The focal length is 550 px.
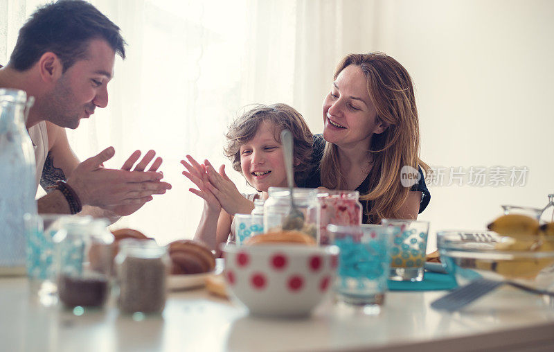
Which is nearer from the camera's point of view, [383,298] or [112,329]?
[112,329]

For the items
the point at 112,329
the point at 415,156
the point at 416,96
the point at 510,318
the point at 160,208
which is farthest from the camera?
the point at 416,96

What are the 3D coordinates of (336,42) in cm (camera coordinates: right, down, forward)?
(42, -94, 385)

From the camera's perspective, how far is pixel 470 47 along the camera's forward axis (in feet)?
11.1

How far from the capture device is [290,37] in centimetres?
363

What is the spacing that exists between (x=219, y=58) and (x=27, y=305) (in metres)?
2.70

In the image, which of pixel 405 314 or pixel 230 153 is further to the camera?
pixel 230 153

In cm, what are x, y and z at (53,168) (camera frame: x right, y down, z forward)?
(-92, -3, 225)

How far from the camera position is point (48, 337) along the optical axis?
58cm

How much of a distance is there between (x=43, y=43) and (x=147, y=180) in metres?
0.61

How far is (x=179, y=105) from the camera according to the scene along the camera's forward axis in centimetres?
310

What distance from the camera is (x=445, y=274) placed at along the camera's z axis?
3.70 ft

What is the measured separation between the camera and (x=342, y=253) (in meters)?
0.74

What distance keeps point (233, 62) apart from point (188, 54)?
33 centimetres

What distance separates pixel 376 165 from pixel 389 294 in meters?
1.29

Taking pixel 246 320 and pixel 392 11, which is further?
pixel 392 11

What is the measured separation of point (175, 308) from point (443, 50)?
324 centimetres

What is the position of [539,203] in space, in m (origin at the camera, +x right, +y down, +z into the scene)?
(1.43, 0.15, 2.97)

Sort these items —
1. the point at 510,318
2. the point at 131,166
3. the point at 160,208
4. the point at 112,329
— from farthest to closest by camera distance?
1. the point at 160,208
2. the point at 131,166
3. the point at 510,318
4. the point at 112,329

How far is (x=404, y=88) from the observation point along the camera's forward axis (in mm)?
2158

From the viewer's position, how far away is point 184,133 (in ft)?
10.2

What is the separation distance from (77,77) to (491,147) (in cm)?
237

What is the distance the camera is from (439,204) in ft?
11.6
